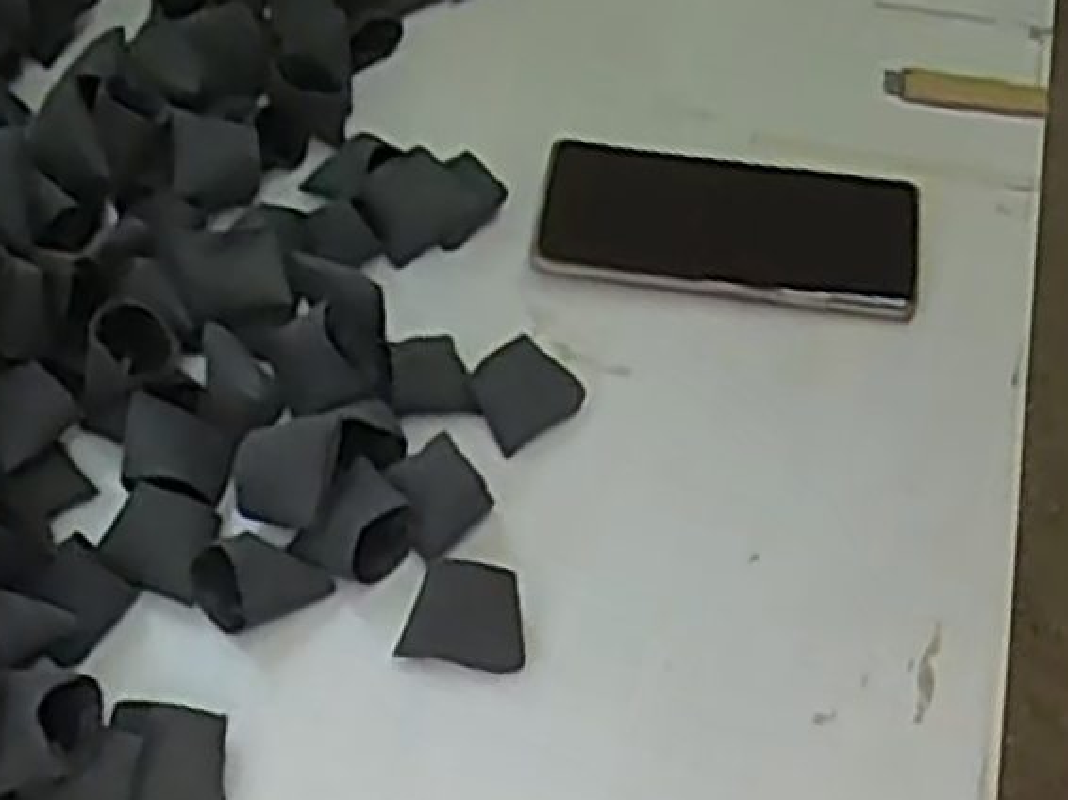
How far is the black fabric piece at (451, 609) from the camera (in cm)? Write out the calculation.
Edge pixels: (393, 651), (525, 651)
Real span across the view ≈ 4.6 cm
Span in the image = 525 - 393 = 132 px
Focal length ≈ 1440 px
Depth = focal length · real span / span in the image = 1440 · 4.6 / 132 = 50.2 cm
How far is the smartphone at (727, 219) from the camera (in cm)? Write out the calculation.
Edge pixels: (542, 204), (920, 253)
Real span across the view ≈ 16.3 cm
Span in the image = √((920 - 542)² + (253 - 204)²) = 381 px
Depth = focal length · real span / span in the image = 1440 · 16.3 / 381 = 61.6 cm
